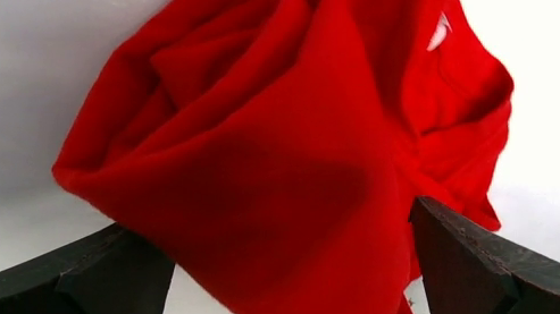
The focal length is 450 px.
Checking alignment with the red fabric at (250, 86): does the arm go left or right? left
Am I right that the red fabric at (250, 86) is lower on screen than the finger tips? no
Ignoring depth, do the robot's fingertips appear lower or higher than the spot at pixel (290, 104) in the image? lower
